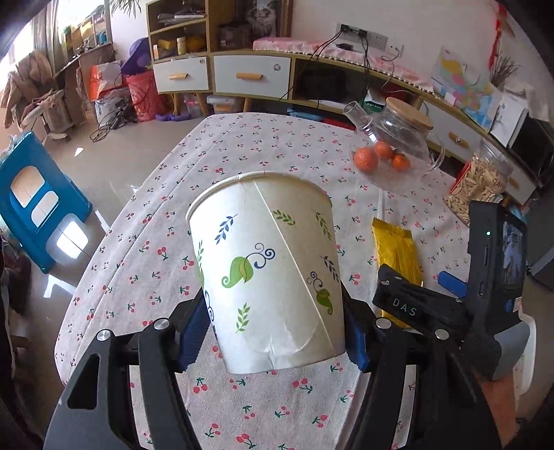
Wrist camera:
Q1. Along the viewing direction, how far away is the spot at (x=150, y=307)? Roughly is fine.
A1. The spot at (x=150, y=307) sits about 19 centimeters away.

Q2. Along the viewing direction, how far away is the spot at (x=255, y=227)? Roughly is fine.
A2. The spot at (x=255, y=227) sits about 9 centimeters away.

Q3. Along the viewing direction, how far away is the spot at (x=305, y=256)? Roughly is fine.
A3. The spot at (x=305, y=256) sits about 8 centimeters away.

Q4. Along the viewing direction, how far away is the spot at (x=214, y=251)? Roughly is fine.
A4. The spot at (x=214, y=251) sits about 9 centimeters away.

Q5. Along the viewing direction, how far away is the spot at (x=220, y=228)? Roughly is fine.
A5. The spot at (x=220, y=228) sits about 9 centimeters away.

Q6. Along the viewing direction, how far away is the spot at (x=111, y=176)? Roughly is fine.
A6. The spot at (x=111, y=176) sits about 81 centimeters away.

